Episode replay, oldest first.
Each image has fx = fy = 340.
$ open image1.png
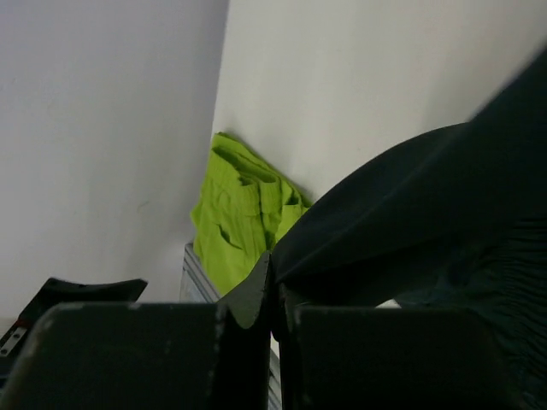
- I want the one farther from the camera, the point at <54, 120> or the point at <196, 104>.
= point at <196, 104>
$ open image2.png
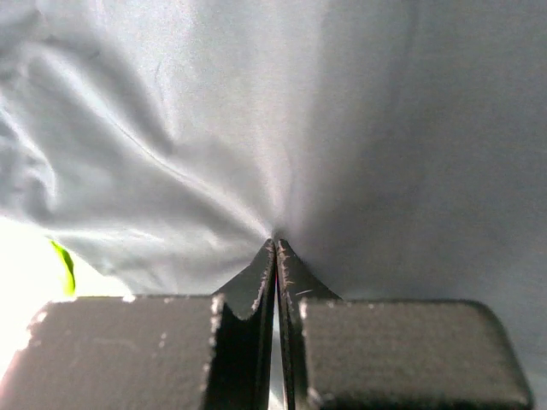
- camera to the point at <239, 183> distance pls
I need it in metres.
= 0.16
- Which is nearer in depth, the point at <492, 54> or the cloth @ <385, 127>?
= point at <492, 54>
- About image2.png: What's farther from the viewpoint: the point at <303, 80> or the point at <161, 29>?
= point at <161, 29>
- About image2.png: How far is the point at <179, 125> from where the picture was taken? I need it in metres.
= 0.17
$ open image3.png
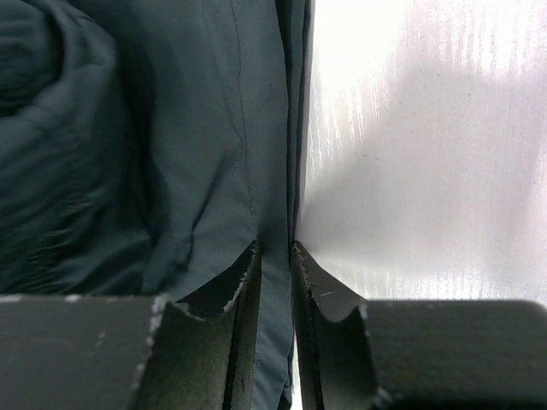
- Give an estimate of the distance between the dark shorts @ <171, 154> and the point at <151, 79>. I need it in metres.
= 0.04
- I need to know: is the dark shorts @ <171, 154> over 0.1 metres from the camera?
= yes
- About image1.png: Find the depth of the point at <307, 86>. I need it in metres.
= 0.47
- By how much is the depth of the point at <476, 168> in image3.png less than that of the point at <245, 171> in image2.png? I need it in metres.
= 0.06
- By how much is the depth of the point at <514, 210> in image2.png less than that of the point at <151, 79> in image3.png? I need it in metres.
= 0.06
